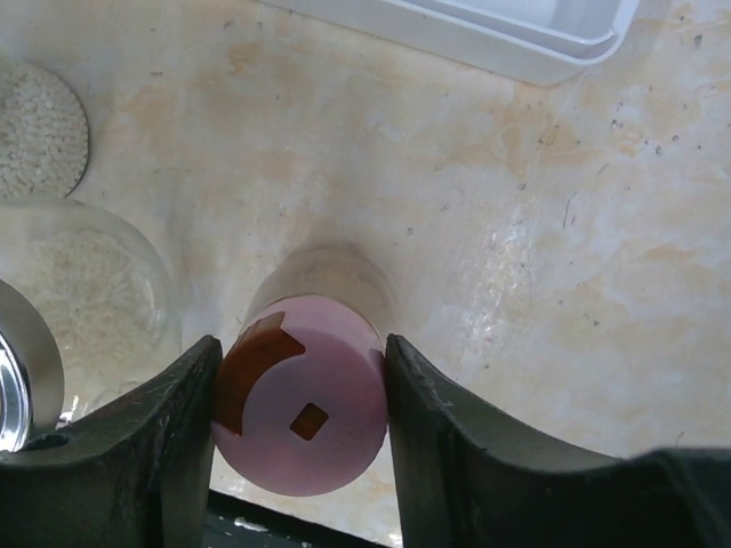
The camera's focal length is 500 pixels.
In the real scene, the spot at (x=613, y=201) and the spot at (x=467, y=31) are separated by 9.8 cm, point to point.
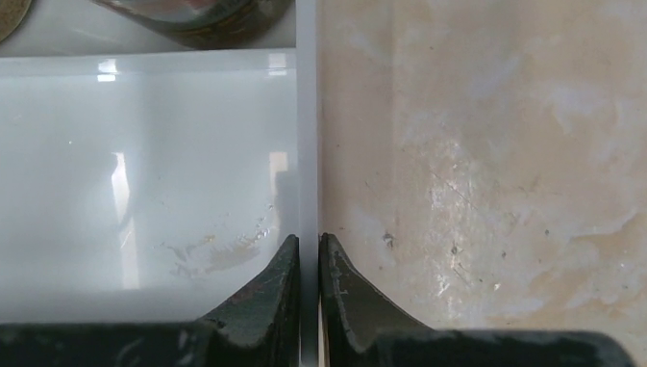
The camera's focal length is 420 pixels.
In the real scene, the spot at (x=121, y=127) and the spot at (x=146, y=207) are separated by 3.5 cm, point to point.
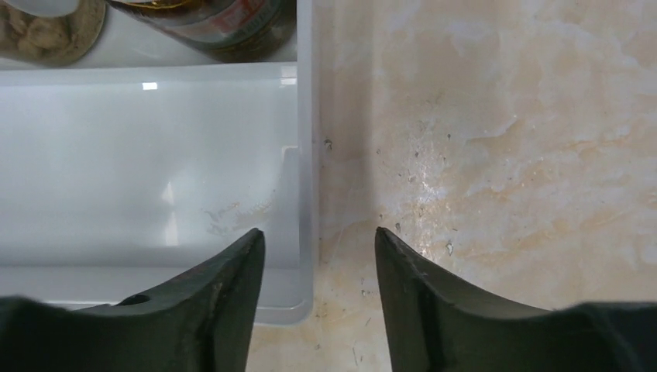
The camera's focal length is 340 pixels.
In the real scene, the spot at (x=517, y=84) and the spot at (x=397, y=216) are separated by 8.8 cm, point to point.
